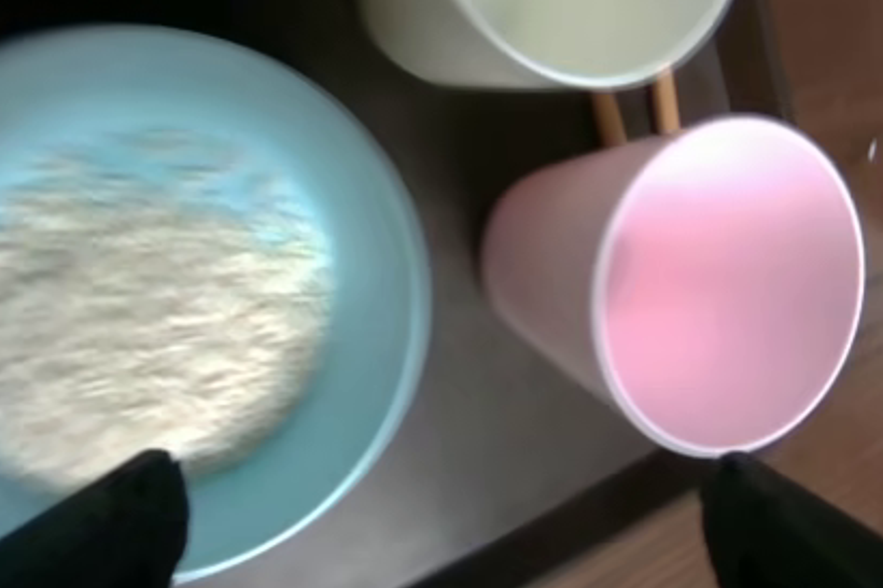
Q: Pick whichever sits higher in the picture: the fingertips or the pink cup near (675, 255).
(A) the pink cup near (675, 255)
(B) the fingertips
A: (A) the pink cup near (675, 255)
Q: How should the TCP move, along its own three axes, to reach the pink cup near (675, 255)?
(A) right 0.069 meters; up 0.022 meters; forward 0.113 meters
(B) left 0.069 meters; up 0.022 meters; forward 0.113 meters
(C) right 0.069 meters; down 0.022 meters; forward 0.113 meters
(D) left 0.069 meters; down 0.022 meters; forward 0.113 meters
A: (C) right 0.069 meters; down 0.022 meters; forward 0.113 meters
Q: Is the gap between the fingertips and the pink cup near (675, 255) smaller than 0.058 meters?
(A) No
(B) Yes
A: (A) No
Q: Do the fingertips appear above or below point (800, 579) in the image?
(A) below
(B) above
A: (B) above
